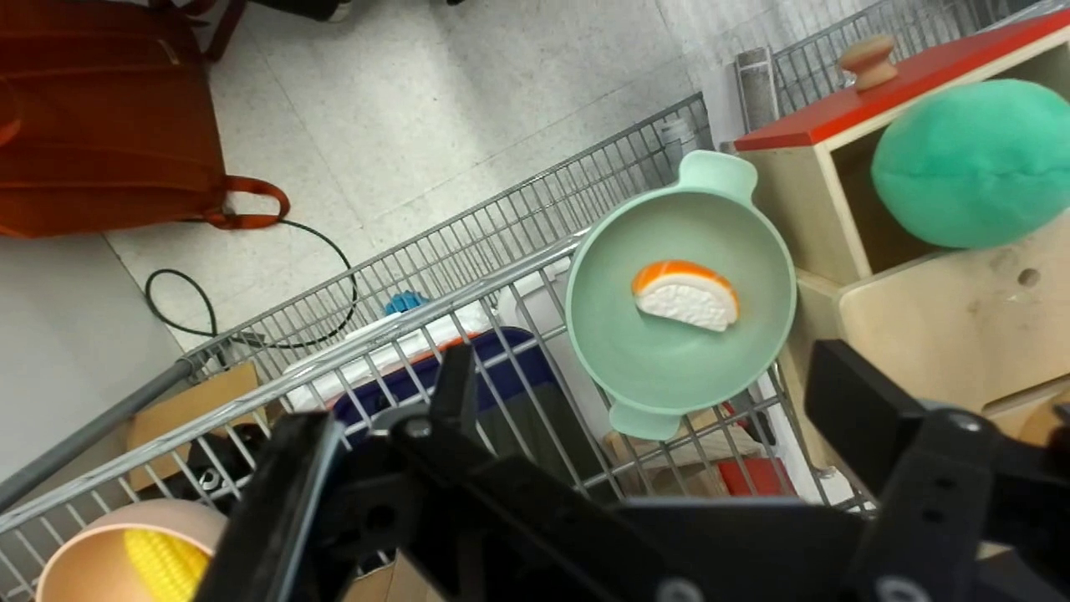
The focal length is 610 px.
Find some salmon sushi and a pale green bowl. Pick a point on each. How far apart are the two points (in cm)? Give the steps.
Salmon sushi: at (681, 291), depth ≈ 33.4 cm
Pale green bowl: at (670, 366), depth ≈ 35.8 cm
Offset across the image ≈ 4.4 cm
Depth offset = 35.8 - 33.4 = 2.4 cm
Total distance = √(offset across the image² + depth offset²) = √(4.4² + 2.4²) = 5.0 cm
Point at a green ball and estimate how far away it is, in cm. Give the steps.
Position in the image: (971, 160)
Edges: (970, 84), (970, 247)
Apparent span = 247 - 84 = 163 px
Actual span ≈ 6.0 cm
Distance = focal length × actual span / apparent span = 610 × 6.0 / 163 = 22.5 cm
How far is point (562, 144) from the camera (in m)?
1.030
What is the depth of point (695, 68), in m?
1.008
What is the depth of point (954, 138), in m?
0.219
